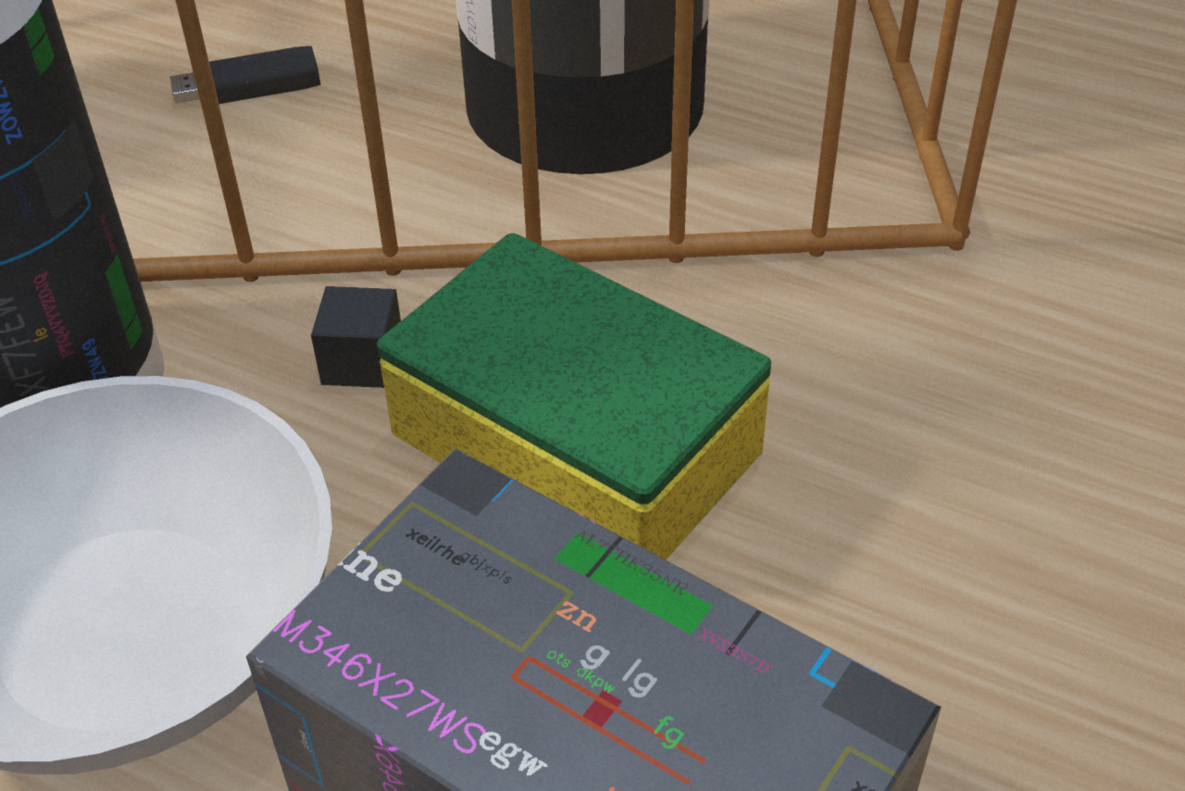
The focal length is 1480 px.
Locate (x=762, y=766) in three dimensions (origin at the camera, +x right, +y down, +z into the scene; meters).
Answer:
(0.031, 0.069, 0.274)

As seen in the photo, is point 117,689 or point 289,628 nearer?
point 289,628

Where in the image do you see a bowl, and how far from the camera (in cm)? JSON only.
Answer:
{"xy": [143, 563], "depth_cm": 39.6}

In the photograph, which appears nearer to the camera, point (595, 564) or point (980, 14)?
point (595, 564)

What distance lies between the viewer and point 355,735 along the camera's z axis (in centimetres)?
28.5

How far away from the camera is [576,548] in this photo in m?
0.310

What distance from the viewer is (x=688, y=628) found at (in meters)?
0.296

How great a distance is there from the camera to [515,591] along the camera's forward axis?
30.3 cm

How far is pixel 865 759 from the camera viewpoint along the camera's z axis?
0.275 metres

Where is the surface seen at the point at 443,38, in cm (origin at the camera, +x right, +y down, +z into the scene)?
(-5.8, -13.9, 57.8)

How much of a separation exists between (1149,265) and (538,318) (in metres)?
0.208

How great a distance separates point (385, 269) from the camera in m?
0.478

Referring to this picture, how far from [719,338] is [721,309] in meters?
0.066

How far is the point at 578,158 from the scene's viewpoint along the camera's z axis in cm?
51.3

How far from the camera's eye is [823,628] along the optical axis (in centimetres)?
38.4

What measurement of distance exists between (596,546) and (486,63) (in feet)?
0.795

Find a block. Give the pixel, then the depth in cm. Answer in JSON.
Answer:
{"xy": [353, 334], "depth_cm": 43.1}

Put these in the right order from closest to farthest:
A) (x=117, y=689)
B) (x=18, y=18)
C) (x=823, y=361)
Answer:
1. (x=18, y=18)
2. (x=117, y=689)
3. (x=823, y=361)
